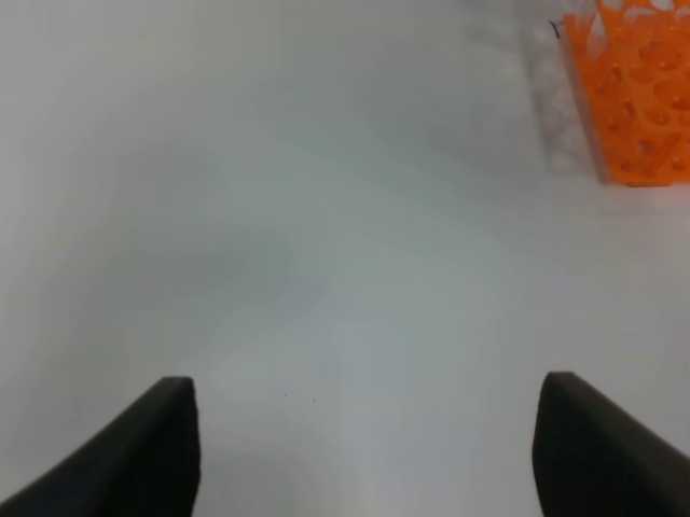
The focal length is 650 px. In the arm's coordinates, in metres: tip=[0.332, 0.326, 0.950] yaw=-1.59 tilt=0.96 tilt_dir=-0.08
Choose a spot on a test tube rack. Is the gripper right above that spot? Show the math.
Test tube rack: at (636, 109)
Where the gripper would land: below the picture
Gap right in the picture ~ 0.192 m
Gap up in the picture ~ 0.259 m
Picture right, in the arm's axes = (cos(yaw), sin(yaw)) = (cos(-1.59), sin(-1.59)) = (-0.019, -1.000)
Picture up, in the arm's axes = (-sin(yaw), cos(yaw)) = (1.000, -0.019)
Move = gap right * picture right + gap up * picture up = 0.192 * (-0.019, -1.000) + 0.259 * (1.000, -0.019) = (0.255, -0.197) m
Goal = tip + move = (0.332, 0.326) + (0.255, -0.197) = (0.587, 0.129) m
Distance to move = sqrt(0.255**2 + (-0.197)**2) = 0.322 m
Lined up (within 0.02 m)? 0.322 >= 0.02, so no
